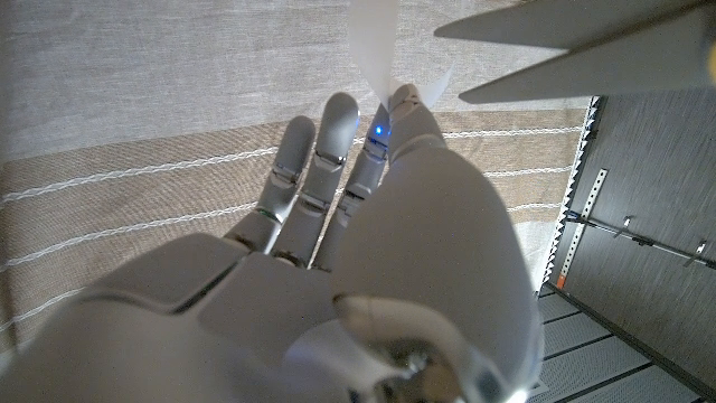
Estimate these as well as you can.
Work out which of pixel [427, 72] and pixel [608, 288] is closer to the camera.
pixel [427, 72]
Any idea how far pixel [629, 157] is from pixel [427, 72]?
5.6 feet
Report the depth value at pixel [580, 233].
5.9 feet
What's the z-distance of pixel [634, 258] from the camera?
5.0 feet
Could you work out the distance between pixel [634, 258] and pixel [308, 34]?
7.0 feet
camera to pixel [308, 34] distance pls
1.7 feet
